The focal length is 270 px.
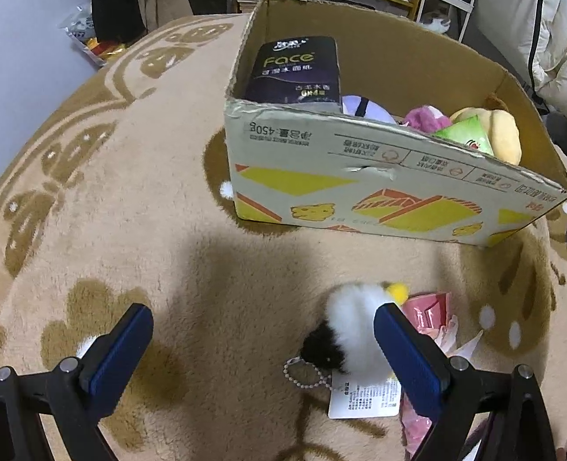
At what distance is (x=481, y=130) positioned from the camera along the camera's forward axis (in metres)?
0.14

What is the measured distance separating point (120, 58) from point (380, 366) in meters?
0.52

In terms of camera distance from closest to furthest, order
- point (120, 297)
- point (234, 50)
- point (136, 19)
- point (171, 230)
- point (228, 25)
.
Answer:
point (120, 297) < point (171, 230) < point (234, 50) < point (228, 25) < point (136, 19)

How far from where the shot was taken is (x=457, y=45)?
0.16 m

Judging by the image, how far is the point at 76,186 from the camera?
0.638ft

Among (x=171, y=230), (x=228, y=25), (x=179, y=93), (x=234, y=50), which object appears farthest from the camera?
(x=228, y=25)

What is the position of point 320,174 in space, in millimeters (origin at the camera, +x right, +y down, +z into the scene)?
(19, -28, 133)

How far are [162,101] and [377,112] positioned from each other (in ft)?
0.71

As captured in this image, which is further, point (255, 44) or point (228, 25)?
point (228, 25)

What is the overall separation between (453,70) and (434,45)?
1.37 inches

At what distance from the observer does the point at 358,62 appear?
0.20 metres

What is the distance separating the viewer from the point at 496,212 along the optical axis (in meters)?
0.15

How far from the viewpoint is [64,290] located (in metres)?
0.15

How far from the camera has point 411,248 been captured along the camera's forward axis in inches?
7.87

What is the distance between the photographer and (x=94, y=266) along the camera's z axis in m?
0.17

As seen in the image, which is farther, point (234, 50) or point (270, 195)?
point (234, 50)

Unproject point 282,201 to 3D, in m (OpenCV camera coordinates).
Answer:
(0.000, -0.017, 0.163)

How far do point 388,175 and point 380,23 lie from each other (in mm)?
144

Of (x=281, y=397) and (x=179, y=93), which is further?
(x=179, y=93)

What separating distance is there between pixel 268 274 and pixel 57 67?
118.2cm

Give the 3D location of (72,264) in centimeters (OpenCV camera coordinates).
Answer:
(-16.3, 2.7, 16.5)

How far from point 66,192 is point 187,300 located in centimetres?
16.1

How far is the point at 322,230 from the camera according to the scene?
0.652ft
